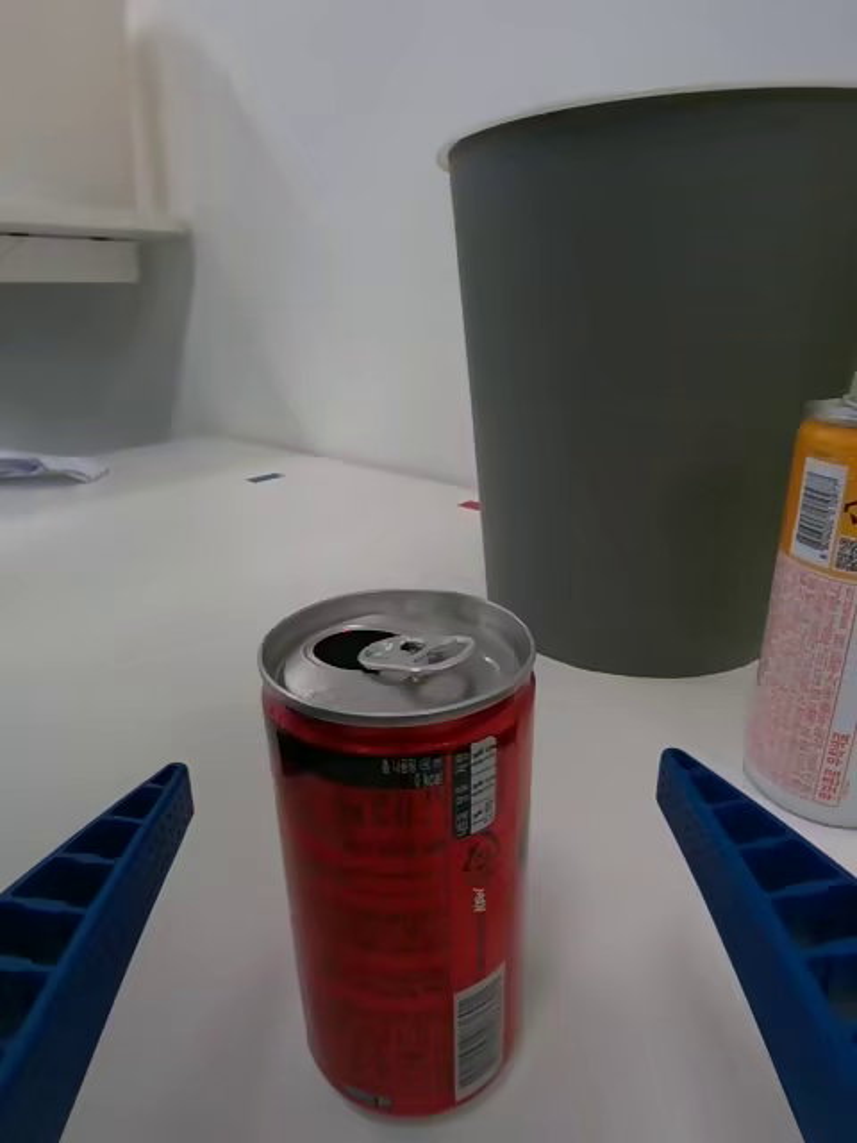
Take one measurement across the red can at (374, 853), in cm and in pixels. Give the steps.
Physical span ≈ 4.6 cm
Edge pixels: (284, 853), (525, 853)
Span in the image = 525 - 284 = 241 px
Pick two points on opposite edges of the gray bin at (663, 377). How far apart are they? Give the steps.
Physical span ≈ 22.6 cm
Edge pixels: (651, 97), (666, 678)
Span in the image = √((666 - 651)² + (678 - 97)²) = 581 px
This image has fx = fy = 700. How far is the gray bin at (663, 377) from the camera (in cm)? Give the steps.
Depth = focal length · physical span / span in the image = 700 · 22.6 / 581 = 27.2 cm
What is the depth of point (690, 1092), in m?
0.154
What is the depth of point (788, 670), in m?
0.224
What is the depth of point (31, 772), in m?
0.268
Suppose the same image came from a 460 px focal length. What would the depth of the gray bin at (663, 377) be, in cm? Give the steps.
Depth = focal length · physical span / span in the image = 460 · 22.6 / 581 = 17.9 cm
